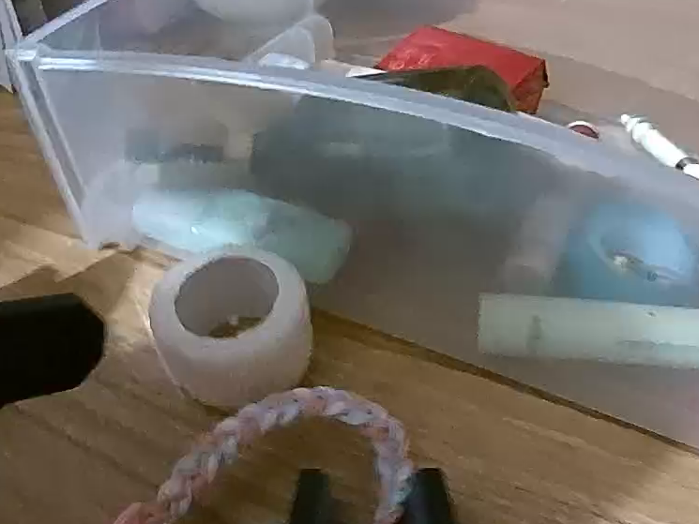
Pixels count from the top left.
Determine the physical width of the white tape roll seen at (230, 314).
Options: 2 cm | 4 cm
4 cm

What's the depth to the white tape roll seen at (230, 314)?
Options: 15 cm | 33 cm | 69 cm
15 cm

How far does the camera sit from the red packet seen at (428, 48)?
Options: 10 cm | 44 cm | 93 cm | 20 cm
20 cm

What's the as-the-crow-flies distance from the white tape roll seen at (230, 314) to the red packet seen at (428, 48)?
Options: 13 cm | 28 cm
13 cm

